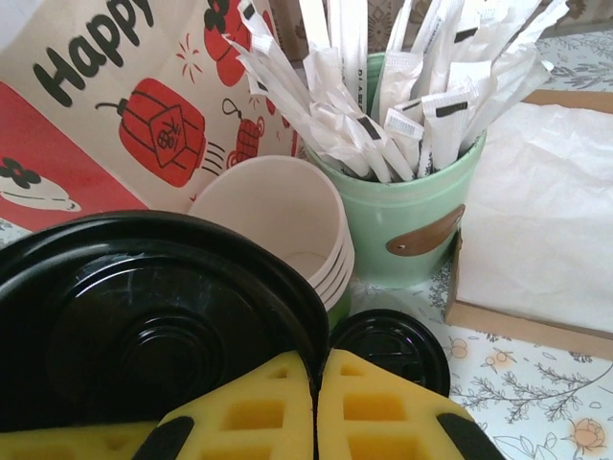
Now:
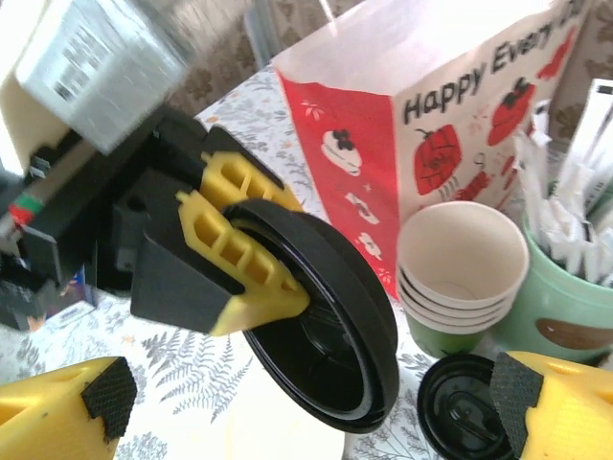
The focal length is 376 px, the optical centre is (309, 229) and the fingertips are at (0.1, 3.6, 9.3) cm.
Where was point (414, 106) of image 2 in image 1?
[58, 73]
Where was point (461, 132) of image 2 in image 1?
[175, 83]
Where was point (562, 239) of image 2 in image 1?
[351, 151]
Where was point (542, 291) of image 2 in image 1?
[371, 215]
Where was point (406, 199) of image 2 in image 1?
[163, 201]
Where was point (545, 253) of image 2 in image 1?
[350, 175]
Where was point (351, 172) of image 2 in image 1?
[70, 209]
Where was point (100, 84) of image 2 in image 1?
out of view
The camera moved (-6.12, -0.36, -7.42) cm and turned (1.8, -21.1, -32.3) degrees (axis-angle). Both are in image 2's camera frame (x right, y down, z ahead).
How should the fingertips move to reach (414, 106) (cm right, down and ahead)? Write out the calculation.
Match in image 1: (58, 73)
Lens distortion: small
Corrected for the turn = (58, 73) rotated by (-1.8, 21.1, 32.3) degrees = (319, 42)
Disparity in x = 319 − 414 = -95 px
Pixels from centre = 319 − 309 = 10 px
Depth = (focal length × move right − pixels from centre × move ahead) / disparity = (376 × (-6.12) − 10 × (-7.42)) / (-95) = (-2301.12 − (-74.2)) / (-95) = -2226.92 / (-95) = 23.4 cm
Right of the camera = (x − centre x) × depth / focal length = (414 − 309) × 23.4 / 376 = 6.5 cm
Down from the camera = (y − centre y) × depth / focal length = (106 − 229) × 23.4 / 376 = -7.7 cm
Offset = (right, down, depth) − fingertips = (6.5, -7.7, 23.4) − (0.1, 3.6, 9.3) = (6.4, -11.3, 14.1) cm
Is that point where the fingertips would close? no
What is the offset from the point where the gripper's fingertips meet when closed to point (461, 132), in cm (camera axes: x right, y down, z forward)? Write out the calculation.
Match in image 1: (175, 83)
Lens distortion: small
Corrected for the turn = (175, 83) rotated by (-1.8, 21.1, 32.3) degrees = (403, 89)
Disparity in x = 403 − 461 = -58 px
Pixels from centre = 403 − 309 = 94 px
Depth = (focal length × move right − pixels from centre × move ahead) / disparity = (376 × (-6.12) − 94 × (-7.42)) / (-58) = (-2301.12 − (-697.48)) / (-58) = -1603.64 / (-58) = 27.6 cm
Right of the camera ≈ 11.3 cm
Down from the camera ≈ -7.2 cm
Offset = (right, down, depth) − fingertips = (11.3, -7.2, 27.6) − (0.1, 3.6, 9.3) = (11.2, -10.8, 18.3) cm
Is that point where the fingertips would close? no
